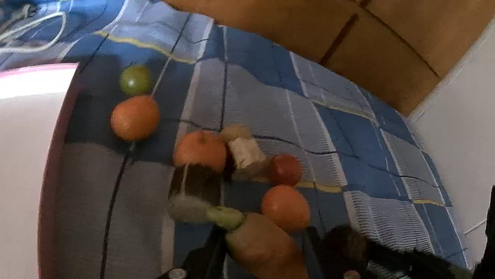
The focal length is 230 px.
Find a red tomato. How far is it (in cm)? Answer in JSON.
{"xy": [285, 169], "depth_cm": 19.2}
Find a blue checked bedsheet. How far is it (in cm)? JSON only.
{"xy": [357, 150], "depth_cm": 28.8}
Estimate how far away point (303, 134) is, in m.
0.259
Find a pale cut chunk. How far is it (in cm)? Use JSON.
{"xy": [245, 152], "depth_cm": 17.1}
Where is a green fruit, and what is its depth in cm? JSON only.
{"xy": [135, 79], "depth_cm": 17.0}
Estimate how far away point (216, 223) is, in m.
0.109
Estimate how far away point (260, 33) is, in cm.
38.5
